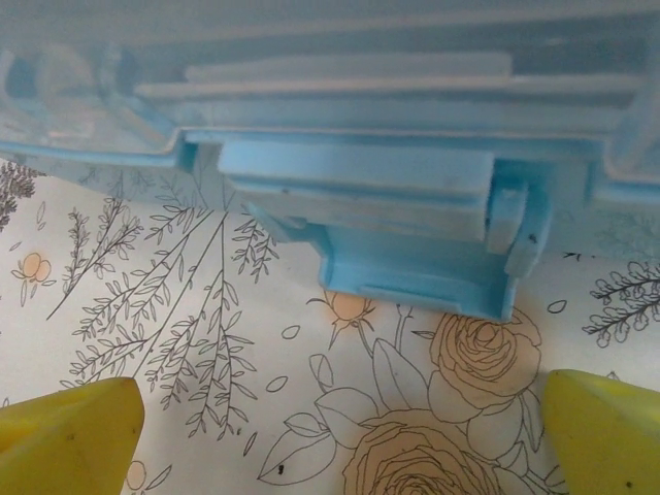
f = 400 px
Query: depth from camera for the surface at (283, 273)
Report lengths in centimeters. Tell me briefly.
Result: Around 12.4 centimetres.
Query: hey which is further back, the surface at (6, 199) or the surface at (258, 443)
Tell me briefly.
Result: Farther: the surface at (6, 199)
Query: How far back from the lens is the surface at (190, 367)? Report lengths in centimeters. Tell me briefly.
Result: Estimated at 12.8 centimetres.
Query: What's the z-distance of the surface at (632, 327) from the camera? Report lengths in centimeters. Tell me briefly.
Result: 9.3 centimetres.
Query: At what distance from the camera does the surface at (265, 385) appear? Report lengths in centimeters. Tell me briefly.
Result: It's 11.9 centimetres away.
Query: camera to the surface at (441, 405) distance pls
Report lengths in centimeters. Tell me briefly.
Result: Looks like 10.3 centimetres.
